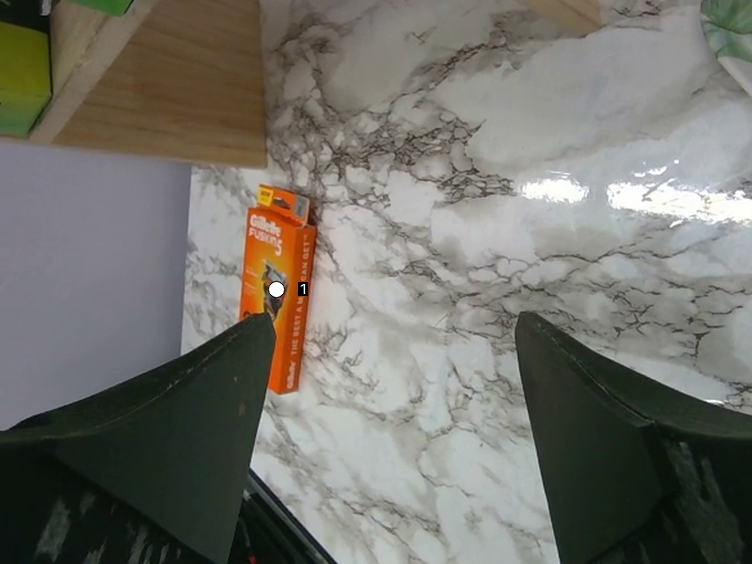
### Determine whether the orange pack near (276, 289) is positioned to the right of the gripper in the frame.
no

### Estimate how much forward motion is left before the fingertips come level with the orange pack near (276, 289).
22.5 cm

